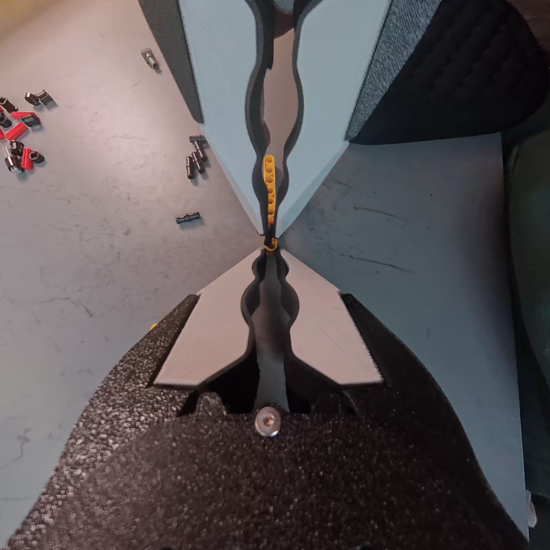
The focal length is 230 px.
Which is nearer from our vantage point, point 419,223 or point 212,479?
point 212,479

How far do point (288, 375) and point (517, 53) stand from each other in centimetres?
28.0

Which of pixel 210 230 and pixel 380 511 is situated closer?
pixel 380 511

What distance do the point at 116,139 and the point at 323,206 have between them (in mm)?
165

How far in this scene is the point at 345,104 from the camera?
8.5 cm

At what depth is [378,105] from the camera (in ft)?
0.530

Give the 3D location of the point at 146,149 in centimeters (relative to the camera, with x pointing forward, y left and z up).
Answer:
(17.3, 9.6, 9.4)

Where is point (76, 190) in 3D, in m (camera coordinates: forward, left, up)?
(0.164, 0.141, 0.060)

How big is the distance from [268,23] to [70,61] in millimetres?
221

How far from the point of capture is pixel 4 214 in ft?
0.523

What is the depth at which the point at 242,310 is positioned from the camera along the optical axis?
88mm

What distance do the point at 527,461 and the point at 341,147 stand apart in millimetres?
200

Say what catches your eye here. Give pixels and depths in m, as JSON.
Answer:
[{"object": "grey worktop", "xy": [89, 267], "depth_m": 0.152}]

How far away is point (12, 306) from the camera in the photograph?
0.145 m

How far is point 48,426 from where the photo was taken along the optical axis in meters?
0.130

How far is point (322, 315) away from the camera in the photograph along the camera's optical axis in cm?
8.7

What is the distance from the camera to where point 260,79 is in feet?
0.293

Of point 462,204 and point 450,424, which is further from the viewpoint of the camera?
point 462,204
